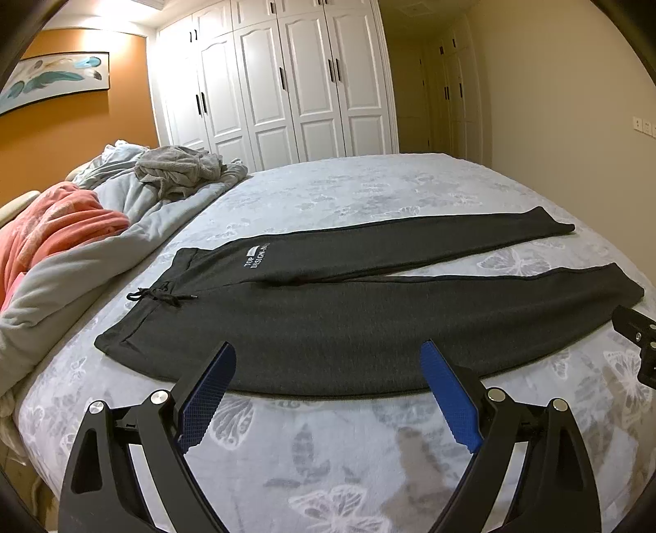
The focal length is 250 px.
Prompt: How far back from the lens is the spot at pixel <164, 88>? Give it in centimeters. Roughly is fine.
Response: Roughly 153 cm.

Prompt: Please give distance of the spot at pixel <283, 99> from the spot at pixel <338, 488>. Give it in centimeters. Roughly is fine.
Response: Around 229 cm.

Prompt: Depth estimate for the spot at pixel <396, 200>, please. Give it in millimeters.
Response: Estimated at 612 mm.

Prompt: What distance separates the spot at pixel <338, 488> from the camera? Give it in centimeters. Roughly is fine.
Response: 13 cm, roughly.

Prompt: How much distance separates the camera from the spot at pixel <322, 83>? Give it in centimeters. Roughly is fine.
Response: Roughly 163 cm.

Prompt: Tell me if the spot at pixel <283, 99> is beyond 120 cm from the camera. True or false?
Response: true

